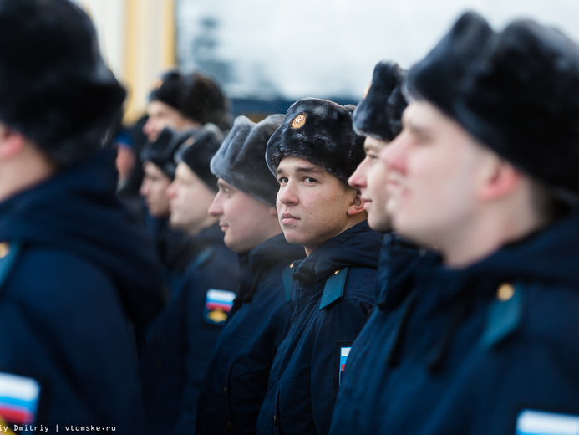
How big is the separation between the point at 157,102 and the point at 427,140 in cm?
487

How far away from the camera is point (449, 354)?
141 centimetres

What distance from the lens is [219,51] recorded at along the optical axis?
8.84 metres

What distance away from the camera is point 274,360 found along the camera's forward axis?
8.92ft

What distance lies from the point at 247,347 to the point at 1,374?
1673 millimetres

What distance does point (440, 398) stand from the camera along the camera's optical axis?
138 centimetres

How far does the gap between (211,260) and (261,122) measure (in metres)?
0.89

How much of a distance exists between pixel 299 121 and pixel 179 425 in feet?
5.82

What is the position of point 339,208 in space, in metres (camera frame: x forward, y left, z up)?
(2.78, -0.20, 0.04)

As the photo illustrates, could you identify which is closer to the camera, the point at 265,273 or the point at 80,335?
the point at 80,335

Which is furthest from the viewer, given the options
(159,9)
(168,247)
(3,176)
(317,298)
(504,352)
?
(159,9)

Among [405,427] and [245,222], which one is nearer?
[405,427]

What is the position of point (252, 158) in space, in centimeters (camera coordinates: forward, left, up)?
(338, 18, 29)

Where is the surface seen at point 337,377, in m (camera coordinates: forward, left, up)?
(2.34, -0.17, -0.55)

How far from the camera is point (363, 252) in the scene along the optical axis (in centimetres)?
257

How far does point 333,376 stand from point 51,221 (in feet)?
4.00

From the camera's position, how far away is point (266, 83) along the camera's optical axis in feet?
28.0

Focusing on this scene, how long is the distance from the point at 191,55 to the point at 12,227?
311 inches

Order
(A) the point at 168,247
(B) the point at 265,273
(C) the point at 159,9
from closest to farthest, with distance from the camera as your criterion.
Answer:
(B) the point at 265,273
(A) the point at 168,247
(C) the point at 159,9

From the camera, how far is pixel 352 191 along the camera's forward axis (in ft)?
9.25

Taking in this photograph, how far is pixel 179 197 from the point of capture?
438 cm

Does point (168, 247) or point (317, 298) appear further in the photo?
point (168, 247)

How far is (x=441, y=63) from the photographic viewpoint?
1487 millimetres
